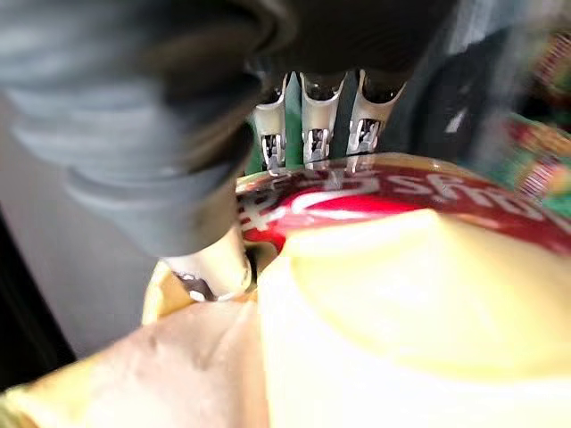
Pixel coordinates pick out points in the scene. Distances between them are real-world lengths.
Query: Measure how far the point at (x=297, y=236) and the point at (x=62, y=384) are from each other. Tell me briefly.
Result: About 96 mm apart.
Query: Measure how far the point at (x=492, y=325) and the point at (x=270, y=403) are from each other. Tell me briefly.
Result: About 58 mm apart.
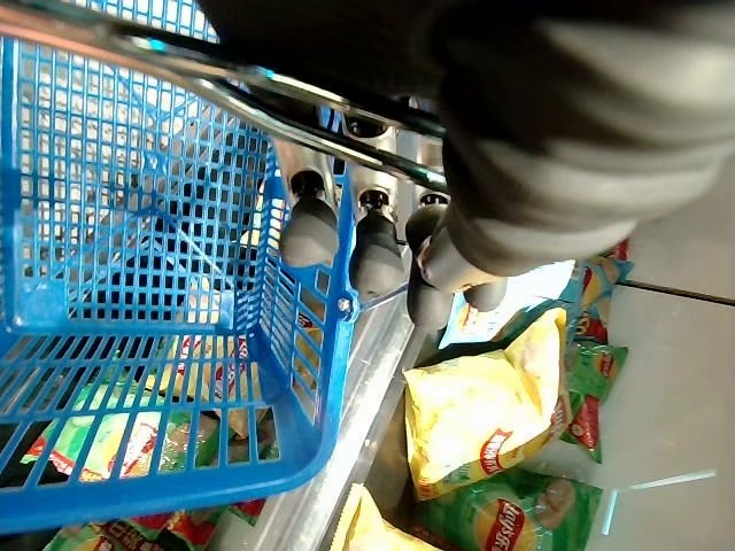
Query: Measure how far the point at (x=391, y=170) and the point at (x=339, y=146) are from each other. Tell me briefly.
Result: About 17 mm apart.
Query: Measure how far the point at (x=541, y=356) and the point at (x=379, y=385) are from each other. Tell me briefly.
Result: About 188 mm apart.
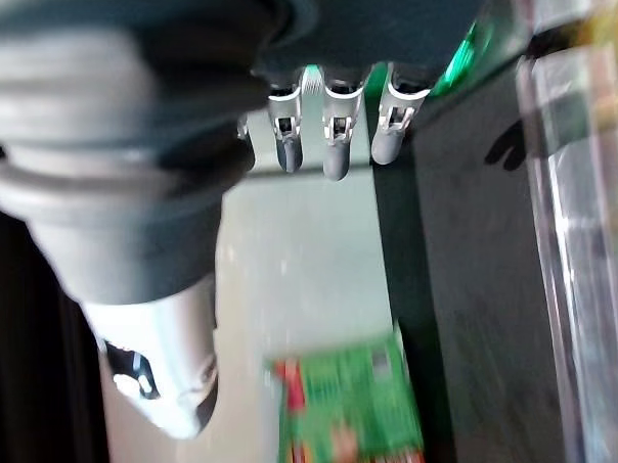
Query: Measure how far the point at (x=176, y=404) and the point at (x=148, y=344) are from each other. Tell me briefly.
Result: About 20 mm apart.
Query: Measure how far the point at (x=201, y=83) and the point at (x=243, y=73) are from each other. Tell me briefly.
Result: About 9 mm apart.
